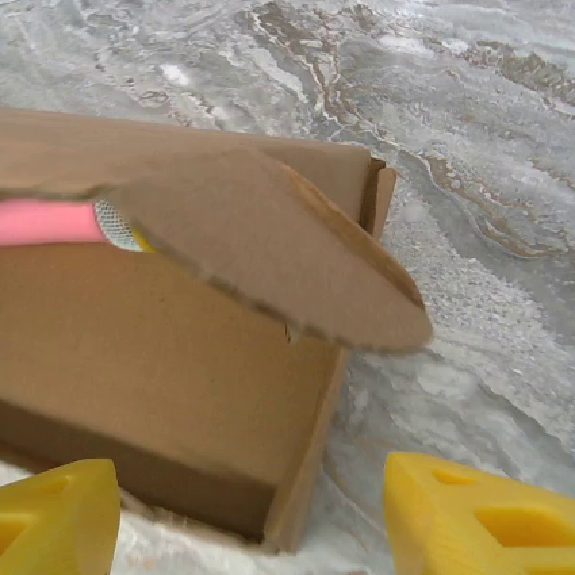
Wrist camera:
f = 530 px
> In a selfie-style mirrored version of this photo, is the pink microphone seen at (15, 222) on the right side?
1. yes 2. no
1
> In a left-right mirrored copy of this photo, which side shows the box seen at (186, 361), right or left?
1. left 2. right
2
